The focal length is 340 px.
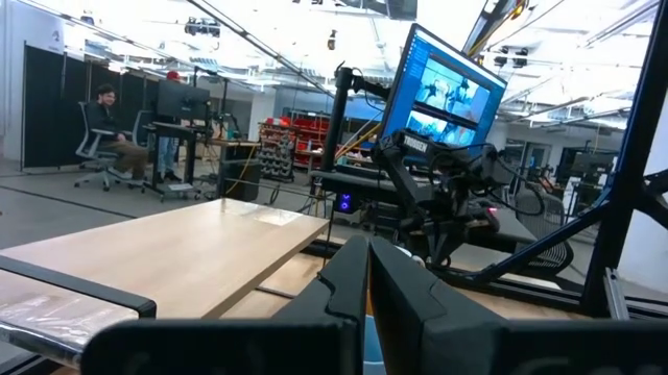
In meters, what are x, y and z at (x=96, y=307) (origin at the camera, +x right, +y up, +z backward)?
(-0.131, -0.064, -0.183)

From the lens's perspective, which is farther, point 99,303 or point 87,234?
point 87,234

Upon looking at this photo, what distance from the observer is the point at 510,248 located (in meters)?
1.030

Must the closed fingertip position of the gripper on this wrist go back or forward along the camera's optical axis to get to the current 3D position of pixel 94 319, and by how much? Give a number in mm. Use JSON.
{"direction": "forward", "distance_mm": 73}

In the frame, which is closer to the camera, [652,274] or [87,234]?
[87,234]

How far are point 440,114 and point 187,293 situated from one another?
1.111m

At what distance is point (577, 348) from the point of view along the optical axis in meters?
0.035

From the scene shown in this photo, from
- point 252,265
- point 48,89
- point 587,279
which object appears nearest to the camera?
point 252,265

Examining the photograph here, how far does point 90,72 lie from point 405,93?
4.156 meters

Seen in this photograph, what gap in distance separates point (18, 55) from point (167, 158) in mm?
1853

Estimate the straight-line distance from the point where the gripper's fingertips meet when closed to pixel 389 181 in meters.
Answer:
1.133

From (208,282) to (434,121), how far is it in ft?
3.482

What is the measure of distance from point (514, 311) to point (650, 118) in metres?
0.437

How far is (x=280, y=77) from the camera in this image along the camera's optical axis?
4692 mm

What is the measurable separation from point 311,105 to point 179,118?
175.6 cm

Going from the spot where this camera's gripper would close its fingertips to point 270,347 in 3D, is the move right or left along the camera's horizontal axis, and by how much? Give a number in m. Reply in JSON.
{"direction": "left", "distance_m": 0.017}

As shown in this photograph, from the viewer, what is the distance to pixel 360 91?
4.089 ft

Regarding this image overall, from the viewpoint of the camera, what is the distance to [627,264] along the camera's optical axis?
3.176m

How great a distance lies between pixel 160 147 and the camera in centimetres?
381.1

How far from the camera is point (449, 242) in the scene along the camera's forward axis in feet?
2.370

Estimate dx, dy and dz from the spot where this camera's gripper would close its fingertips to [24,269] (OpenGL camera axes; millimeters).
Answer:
(-194, -27, -87)

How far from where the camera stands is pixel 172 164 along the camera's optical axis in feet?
12.826

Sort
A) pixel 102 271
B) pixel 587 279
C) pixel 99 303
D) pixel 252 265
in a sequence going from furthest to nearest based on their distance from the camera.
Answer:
pixel 587 279 → pixel 252 265 → pixel 102 271 → pixel 99 303

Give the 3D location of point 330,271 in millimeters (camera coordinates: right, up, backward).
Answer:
(-2, -19, -78)

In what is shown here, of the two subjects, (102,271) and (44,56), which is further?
(44,56)

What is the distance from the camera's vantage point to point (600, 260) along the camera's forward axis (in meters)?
0.671

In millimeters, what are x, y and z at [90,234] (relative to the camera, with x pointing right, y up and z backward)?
(-247, -45, -336)
